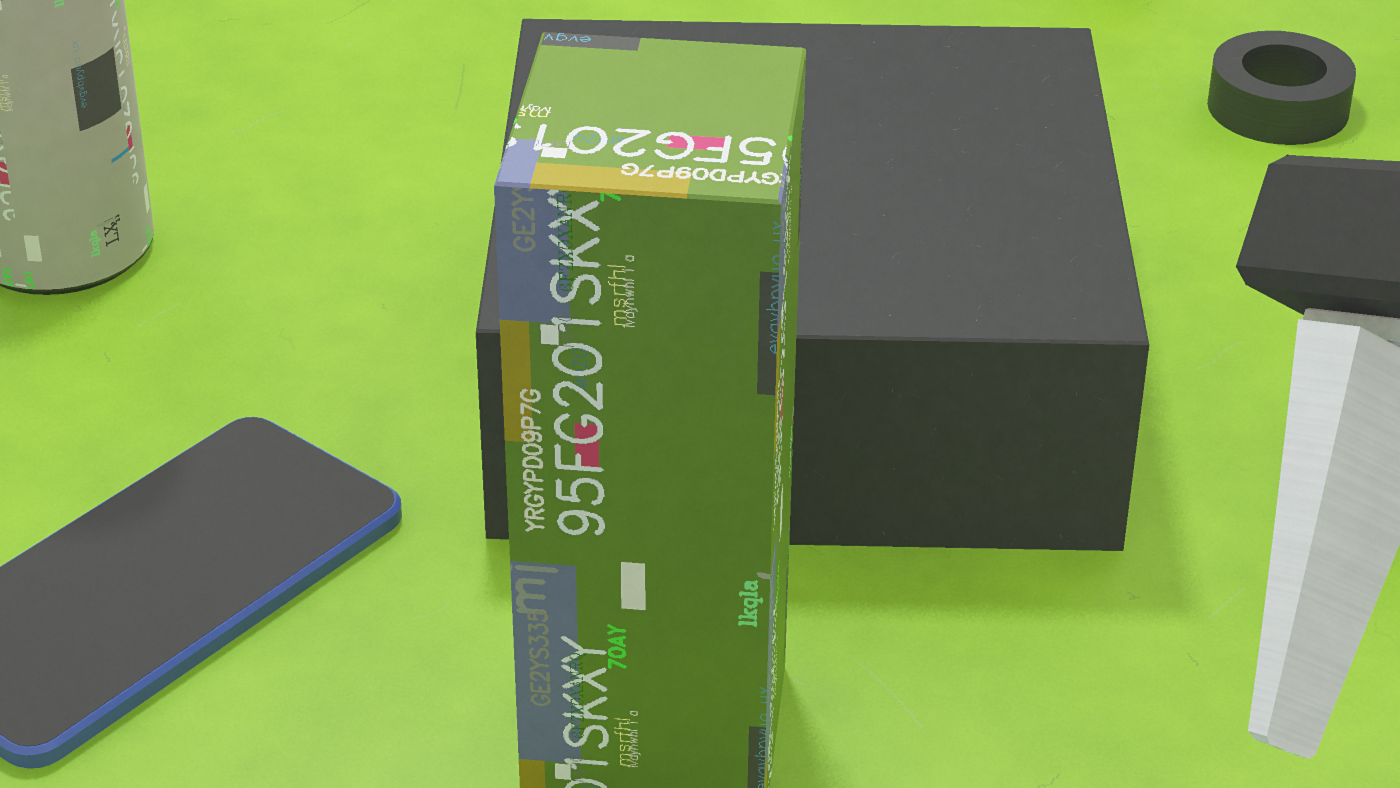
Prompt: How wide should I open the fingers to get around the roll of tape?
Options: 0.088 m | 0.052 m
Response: 0.052 m

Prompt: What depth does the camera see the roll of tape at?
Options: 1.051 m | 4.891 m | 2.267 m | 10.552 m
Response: 1.051 m

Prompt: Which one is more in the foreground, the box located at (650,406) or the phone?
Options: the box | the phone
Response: the box

